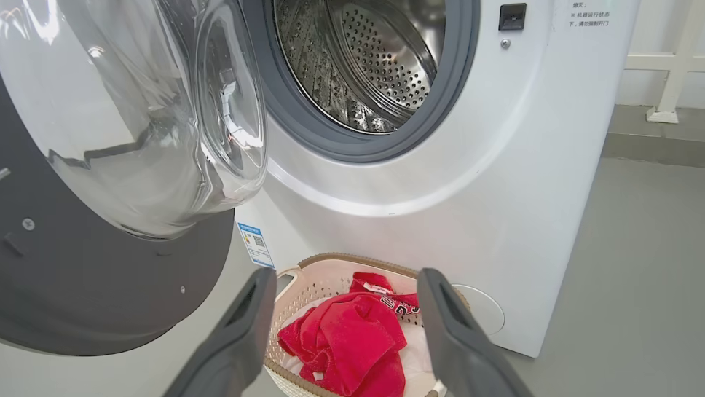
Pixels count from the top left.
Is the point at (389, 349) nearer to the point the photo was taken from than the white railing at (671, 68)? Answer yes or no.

Yes.

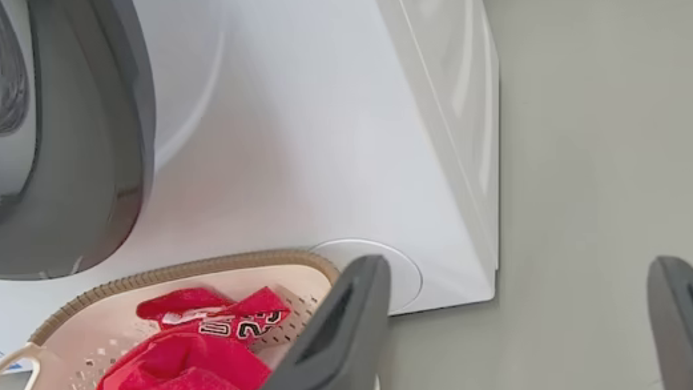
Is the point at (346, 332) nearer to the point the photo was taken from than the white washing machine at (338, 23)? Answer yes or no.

Yes.

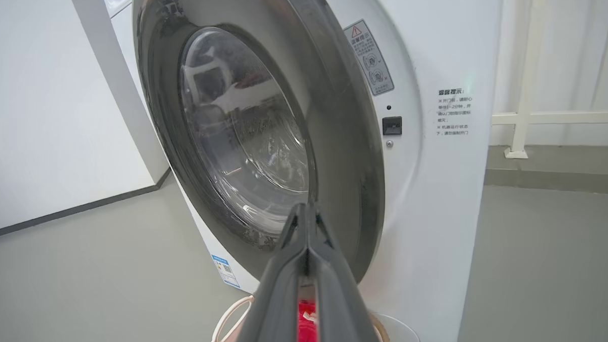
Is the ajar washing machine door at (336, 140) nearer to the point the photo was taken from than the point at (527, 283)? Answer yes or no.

Yes.

